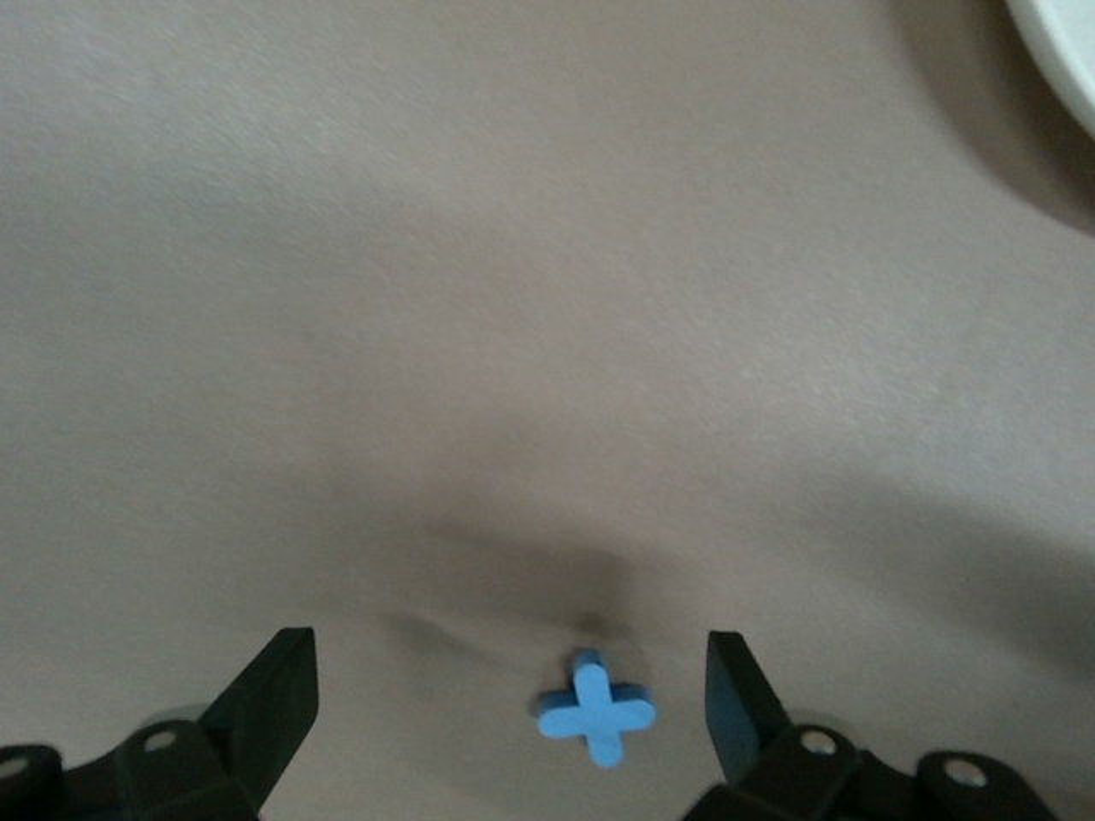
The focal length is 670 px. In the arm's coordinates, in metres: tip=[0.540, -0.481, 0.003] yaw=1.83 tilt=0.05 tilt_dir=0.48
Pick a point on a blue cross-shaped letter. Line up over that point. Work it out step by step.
Blue cross-shaped letter: at (603, 710)
Going straight down, the gripper lands at: (513, 647)
Offset right in the image ≈ 0.023 m
Offset up in the image ≈ -0.014 m
Image right, in the arm's axes = (cos(yaw), sin(yaw)) = (cos(1.83), sin(1.83)) = (-0.256, 0.967)
Image up, in the arm's axes = (-sin(yaw), cos(yaw)) = (-0.967, -0.256)
Move = offset right × image right + offset up × image up = 0.023 × (-0.256, 0.967) + (-0.014) × (-0.967, -0.256) = (0.008, 0.026) m
New position = tip + move = (0.540, -0.481) + (0.008, 0.026) = (0.548, -0.455) m
Length of the move = √(0.008² + 0.026²) = 0.027 m
Lined up before moving (within 0.02 m)? 0.027 ≥ 0.02, so no
